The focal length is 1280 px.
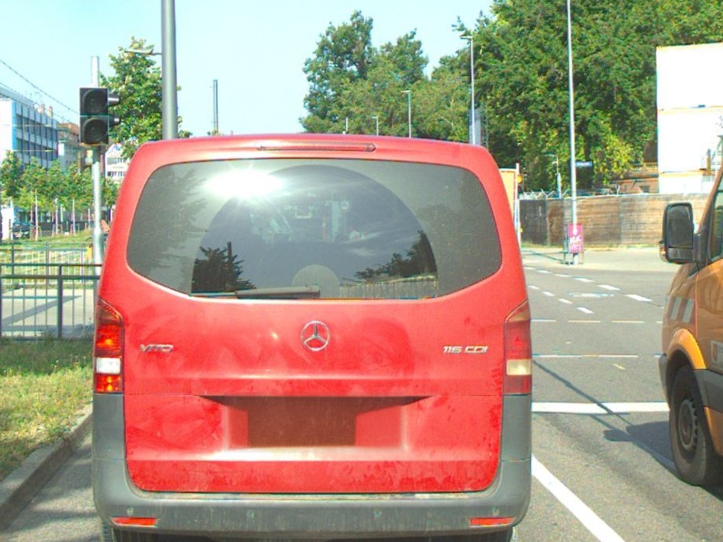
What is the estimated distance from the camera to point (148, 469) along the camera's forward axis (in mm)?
4960

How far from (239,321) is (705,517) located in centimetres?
310

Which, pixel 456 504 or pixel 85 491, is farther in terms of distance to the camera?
pixel 85 491

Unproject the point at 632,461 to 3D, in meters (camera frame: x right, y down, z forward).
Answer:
(1.75, 1.17, 8.37)

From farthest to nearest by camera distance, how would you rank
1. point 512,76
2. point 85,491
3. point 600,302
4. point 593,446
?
1. point 512,76
2. point 600,302
3. point 593,446
4. point 85,491

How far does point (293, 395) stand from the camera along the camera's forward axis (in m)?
4.97

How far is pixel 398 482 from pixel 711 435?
3272 millimetres

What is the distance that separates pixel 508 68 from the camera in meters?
73.3

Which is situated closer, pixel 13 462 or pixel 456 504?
pixel 456 504

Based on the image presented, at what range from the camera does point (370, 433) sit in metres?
5.13

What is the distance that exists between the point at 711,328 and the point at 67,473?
387cm

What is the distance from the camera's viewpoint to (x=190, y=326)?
497 cm

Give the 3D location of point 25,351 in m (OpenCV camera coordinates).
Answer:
(-3.50, 0.80, 13.22)

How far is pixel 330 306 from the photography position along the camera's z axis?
4.99 metres

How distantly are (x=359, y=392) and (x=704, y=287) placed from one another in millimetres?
3337

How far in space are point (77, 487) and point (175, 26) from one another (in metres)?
19.4

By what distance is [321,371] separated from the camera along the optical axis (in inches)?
196

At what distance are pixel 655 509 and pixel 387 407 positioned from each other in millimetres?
2662

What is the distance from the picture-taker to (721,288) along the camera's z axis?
7.27 m

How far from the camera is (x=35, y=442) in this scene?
26.4 feet

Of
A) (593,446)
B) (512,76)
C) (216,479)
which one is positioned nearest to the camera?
(216,479)

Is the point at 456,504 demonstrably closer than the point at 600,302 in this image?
Yes

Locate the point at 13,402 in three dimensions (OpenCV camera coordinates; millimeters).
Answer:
(-2729, 983, 9957)
